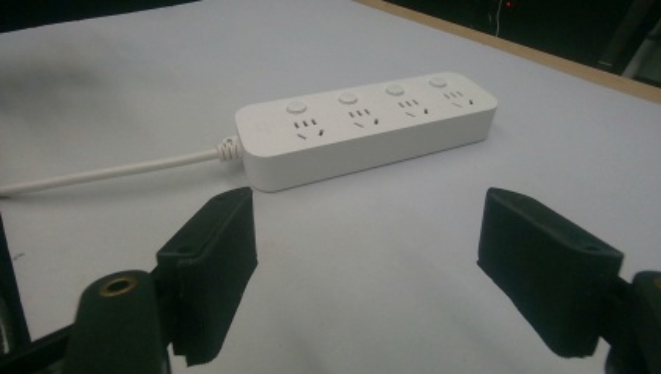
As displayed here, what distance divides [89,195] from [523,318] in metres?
0.271

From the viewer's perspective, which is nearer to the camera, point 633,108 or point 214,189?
point 214,189

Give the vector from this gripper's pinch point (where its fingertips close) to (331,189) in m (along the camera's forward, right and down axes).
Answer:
(0.124, -0.008, -0.005)

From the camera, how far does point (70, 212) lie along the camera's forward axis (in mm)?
213

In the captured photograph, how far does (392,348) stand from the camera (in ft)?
0.523

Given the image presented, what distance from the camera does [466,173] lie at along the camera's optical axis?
0.252 m

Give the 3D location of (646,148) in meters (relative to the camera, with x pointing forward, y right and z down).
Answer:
(0.283, 0.266, -0.032)

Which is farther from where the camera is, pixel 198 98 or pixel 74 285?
pixel 198 98

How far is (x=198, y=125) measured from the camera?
0.288 meters

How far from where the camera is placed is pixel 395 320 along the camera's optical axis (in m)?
0.169

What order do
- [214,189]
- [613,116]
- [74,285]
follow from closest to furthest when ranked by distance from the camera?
[74,285] → [214,189] → [613,116]

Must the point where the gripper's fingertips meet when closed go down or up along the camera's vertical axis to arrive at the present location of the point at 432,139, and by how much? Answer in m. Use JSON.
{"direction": "up", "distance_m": 0.042}

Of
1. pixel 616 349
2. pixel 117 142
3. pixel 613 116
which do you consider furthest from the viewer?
pixel 613 116

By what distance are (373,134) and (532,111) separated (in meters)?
0.189

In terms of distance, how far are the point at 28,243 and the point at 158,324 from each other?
8.07 inches

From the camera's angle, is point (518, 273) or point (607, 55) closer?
point (518, 273)

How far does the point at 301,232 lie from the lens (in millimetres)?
207

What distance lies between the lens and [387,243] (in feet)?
0.667

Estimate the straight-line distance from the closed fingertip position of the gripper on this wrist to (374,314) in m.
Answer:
0.084

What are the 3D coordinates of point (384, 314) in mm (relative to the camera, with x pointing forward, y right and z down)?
(172, 28, 65)

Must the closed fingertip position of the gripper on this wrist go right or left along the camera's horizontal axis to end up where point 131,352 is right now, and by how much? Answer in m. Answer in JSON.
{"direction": "left", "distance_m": 0.037}

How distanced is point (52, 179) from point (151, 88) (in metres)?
0.149

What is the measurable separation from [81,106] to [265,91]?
0.166 meters

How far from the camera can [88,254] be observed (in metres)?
0.191

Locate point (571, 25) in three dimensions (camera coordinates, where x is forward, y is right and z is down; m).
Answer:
(1.610, 1.156, -0.771)

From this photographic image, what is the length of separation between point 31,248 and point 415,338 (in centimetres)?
21.8

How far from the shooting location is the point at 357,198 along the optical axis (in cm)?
23.0
